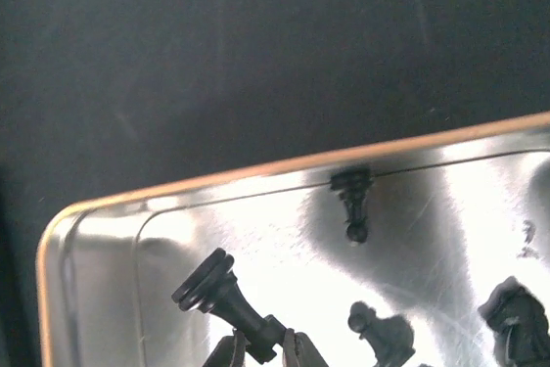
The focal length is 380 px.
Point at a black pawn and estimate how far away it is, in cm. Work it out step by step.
Pixel: (210, 290)
Edge pixels: (194, 271), (273, 345)
Apparent span = √((273 − 194)² + (345 − 271)²) = 108 px
Real span ≈ 2.9 cm
Depth = focal length × real span / apparent span = 380 × 2.9 / 108 = 10.2 cm
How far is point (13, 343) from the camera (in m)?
0.20
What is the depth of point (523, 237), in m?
0.13
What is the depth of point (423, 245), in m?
0.14
